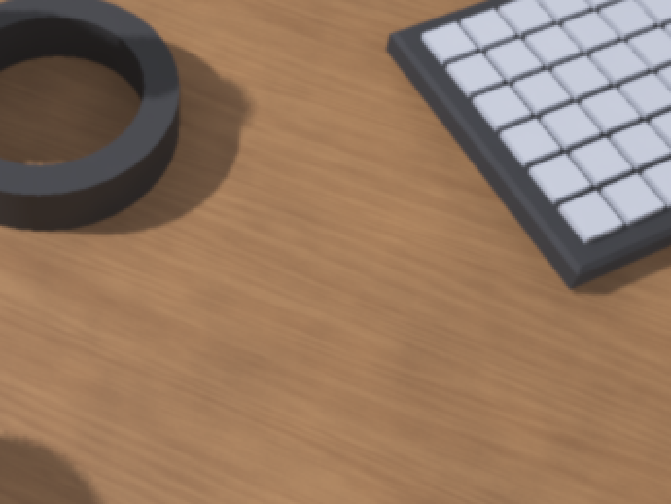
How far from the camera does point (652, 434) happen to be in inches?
15.40

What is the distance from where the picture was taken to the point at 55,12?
434mm

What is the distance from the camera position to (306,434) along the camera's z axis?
14.76 inches

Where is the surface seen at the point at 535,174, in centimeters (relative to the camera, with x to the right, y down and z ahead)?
(7.4, -3.0, 42.5)

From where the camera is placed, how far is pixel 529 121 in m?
0.438

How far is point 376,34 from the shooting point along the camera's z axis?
47.9cm

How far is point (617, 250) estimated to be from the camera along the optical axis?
1.357ft

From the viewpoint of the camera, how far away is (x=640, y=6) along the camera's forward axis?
0.484 meters

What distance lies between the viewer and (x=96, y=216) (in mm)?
407

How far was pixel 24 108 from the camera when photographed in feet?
1.429
